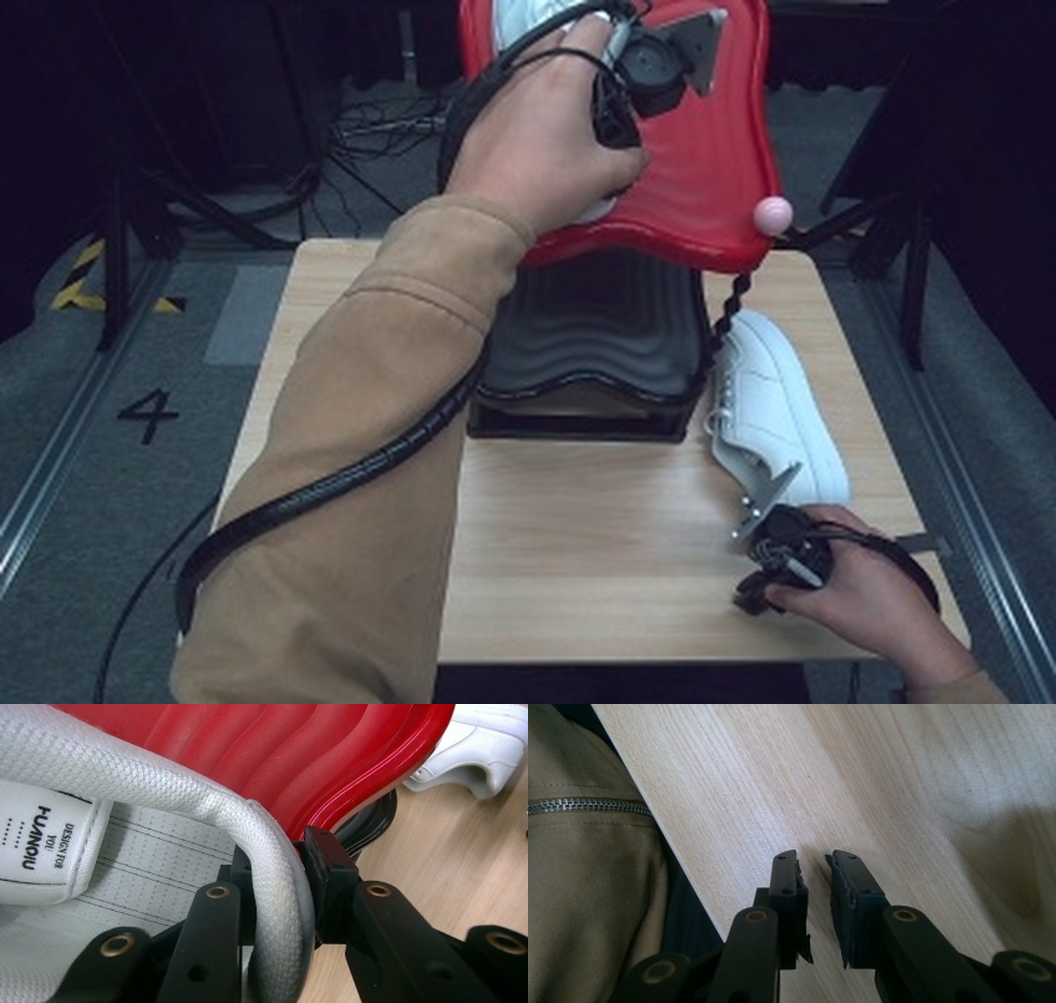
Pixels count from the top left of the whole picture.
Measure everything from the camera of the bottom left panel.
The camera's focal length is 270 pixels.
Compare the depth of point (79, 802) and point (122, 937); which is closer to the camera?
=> point (122, 937)
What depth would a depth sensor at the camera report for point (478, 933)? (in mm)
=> approximately 65 mm
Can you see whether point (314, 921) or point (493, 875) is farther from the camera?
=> point (493, 875)
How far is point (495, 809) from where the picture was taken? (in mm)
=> approximately 386 mm
